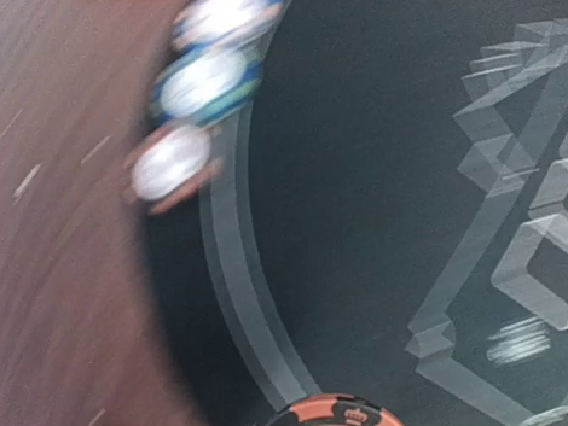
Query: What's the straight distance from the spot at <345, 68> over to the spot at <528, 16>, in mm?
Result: 106 millimetres
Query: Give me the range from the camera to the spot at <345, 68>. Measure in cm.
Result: 19 centimetres
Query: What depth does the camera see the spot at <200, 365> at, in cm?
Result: 18 centimetres
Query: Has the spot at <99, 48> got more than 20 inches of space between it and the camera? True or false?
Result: false
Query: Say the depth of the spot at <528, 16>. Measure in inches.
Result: 7 inches
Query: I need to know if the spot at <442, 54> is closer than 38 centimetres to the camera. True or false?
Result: true
